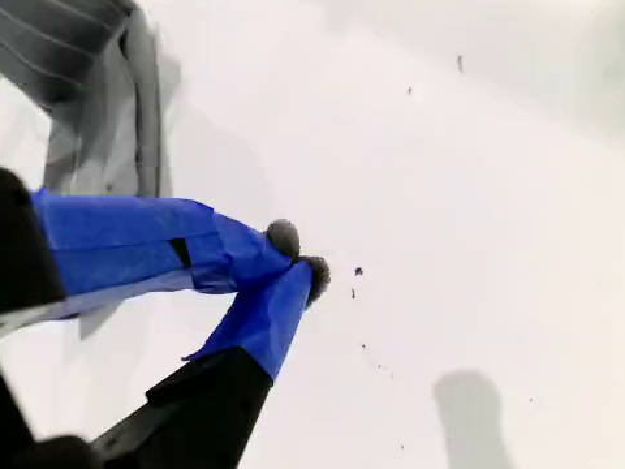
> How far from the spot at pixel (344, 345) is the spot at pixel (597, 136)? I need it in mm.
109 mm.
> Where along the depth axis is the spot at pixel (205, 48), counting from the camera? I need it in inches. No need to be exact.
13 in.
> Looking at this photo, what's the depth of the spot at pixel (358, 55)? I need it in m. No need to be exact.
0.25 m.
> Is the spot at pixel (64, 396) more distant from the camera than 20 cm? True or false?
True.
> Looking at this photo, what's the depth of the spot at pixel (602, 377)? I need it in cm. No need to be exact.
16 cm.
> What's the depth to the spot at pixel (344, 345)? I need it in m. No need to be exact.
0.21 m.
